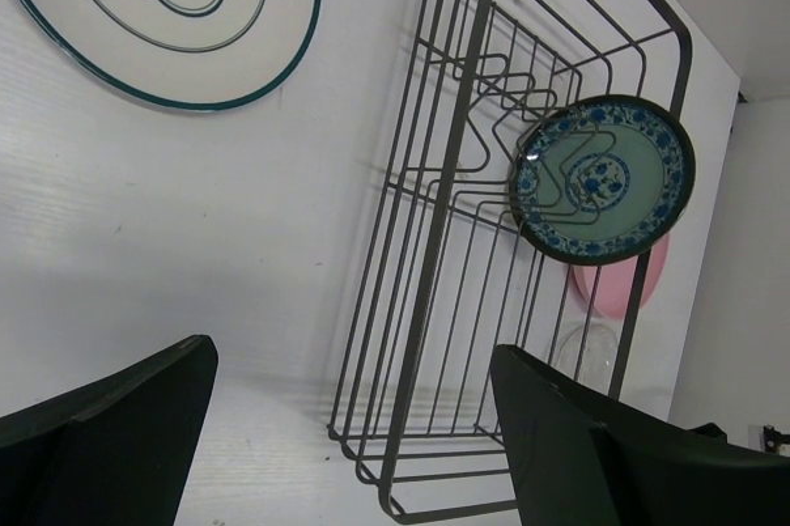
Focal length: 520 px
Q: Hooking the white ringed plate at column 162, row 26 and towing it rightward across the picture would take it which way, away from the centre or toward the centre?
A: toward the centre
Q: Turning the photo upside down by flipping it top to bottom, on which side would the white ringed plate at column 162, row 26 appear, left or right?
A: left
